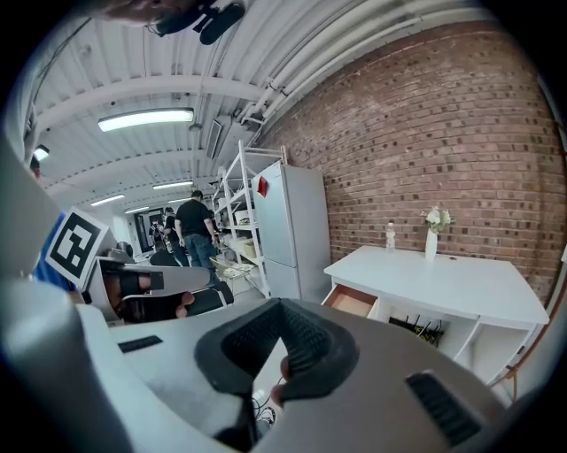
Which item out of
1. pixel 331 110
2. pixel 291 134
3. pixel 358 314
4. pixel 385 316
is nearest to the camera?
pixel 358 314

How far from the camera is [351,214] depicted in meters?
1.147

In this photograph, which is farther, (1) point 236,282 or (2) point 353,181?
(1) point 236,282

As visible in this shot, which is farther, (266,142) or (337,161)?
(266,142)

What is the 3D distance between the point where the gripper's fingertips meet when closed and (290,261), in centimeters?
97.5

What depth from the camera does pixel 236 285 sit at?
6.824ft

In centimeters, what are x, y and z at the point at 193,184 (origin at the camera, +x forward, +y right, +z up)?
(373.4, -282.5, 146.7)

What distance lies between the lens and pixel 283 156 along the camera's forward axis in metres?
1.591

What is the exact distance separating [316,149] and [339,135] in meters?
0.299

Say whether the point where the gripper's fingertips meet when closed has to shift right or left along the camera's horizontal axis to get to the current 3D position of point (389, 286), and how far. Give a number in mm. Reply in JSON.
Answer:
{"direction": "right", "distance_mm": 526}

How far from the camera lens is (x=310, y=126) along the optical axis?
126.3 cm

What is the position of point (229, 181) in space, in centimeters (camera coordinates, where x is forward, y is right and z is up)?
(208.7, -86.6, 80.7)

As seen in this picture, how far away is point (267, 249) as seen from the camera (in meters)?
1.309

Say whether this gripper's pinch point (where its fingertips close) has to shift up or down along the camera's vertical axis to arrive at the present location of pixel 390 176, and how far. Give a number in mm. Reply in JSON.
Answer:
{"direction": "up", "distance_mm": 456}

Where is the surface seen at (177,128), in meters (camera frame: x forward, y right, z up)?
(1.611, -1.773, 1.731)

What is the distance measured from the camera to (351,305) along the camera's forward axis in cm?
71.6

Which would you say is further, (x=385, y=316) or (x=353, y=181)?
(x=353, y=181)

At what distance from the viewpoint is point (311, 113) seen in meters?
1.200

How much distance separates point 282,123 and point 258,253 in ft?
5.860

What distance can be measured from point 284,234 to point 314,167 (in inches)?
33.56

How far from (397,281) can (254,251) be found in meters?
1.388

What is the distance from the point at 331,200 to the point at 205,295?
151.9cm

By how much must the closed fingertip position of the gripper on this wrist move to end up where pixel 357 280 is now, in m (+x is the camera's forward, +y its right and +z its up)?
(0.522, 0.404, -0.215)

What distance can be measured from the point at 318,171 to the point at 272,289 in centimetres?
133.9

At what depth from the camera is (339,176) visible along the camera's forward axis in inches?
45.60

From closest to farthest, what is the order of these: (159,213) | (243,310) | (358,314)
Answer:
(243,310)
(358,314)
(159,213)

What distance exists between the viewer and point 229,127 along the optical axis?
1.721 metres
